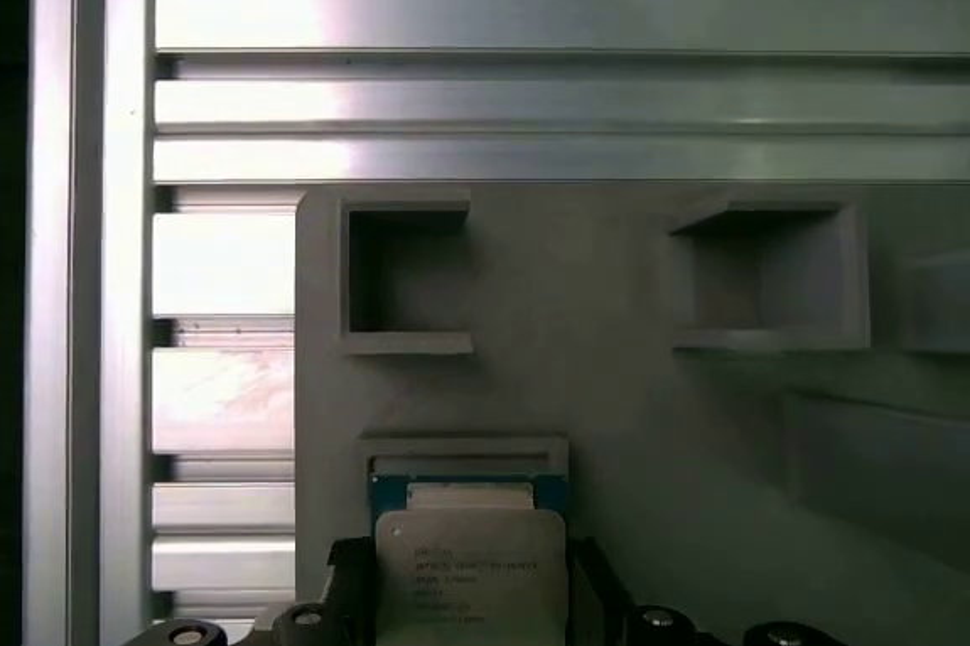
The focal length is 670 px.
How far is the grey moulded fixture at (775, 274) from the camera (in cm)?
17.2
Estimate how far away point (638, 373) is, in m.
0.193
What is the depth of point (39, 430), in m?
0.195
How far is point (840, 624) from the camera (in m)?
0.192
